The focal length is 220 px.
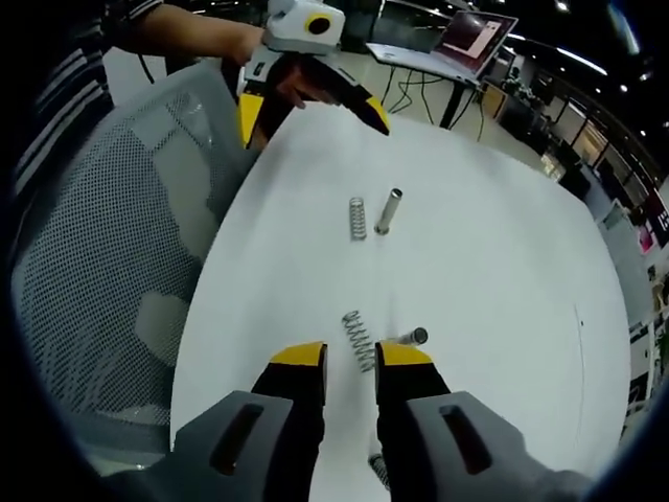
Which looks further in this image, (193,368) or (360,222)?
(360,222)

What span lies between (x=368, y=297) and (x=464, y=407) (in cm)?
15.2

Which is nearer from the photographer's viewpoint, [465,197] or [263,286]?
[263,286]

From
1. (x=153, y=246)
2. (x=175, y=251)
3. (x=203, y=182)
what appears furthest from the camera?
(x=203, y=182)

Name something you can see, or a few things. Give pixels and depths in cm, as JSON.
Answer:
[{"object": "table", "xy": [503, 261], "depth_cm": 24.4}]

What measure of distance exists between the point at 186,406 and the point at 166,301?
0.109 m

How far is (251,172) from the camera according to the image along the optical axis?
27.1 cm

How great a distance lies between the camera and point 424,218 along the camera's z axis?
0.864 feet

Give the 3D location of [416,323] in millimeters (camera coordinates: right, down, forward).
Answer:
(67, 70, 187)

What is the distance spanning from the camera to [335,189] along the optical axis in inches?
10.59

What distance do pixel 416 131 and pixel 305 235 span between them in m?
0.360

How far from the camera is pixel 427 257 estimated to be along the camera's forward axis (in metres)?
0.230

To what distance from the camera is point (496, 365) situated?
16.6 cm

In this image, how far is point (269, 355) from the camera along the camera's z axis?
15.6cm

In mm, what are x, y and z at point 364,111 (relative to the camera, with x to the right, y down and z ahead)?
(23, -152, 213)

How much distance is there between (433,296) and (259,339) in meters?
0.166

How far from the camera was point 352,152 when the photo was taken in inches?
12.73

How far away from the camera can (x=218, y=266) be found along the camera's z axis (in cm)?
19.2
